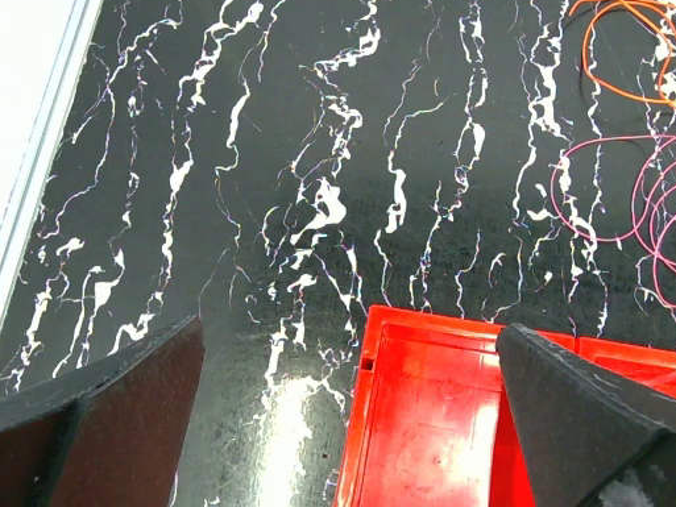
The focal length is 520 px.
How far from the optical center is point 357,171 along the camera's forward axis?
1.341ft

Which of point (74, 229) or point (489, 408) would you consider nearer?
point (489, 408)

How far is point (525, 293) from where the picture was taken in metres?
0.371

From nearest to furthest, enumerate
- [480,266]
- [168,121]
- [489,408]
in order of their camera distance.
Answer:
[489,408], [480,266], [168,121]

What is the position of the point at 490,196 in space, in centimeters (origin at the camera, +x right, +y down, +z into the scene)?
(11.8, -4.4, 39.3)

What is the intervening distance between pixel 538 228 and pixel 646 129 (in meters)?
0.121

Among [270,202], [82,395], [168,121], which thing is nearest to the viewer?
[82,395]

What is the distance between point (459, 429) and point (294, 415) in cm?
11.6

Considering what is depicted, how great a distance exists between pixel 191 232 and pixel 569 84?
326 mm

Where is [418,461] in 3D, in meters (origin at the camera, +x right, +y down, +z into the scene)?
(0.055, 0.143, 0.346)

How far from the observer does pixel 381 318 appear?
0.975ft

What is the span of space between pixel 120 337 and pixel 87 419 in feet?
1.095

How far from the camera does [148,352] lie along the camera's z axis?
113mm

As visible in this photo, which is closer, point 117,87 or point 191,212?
point 191,212

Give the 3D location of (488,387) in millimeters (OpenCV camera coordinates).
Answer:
(106, 95, 355)

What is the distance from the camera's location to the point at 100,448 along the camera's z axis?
89 mm

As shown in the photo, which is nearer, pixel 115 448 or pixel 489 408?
pixel 115 448

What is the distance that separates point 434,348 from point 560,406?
10.33 inches

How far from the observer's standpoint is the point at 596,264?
1.217ft

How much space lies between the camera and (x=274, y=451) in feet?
1.182

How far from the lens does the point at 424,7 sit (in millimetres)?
443

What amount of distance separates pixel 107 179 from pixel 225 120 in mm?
108

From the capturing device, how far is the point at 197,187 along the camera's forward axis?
0.419 metres
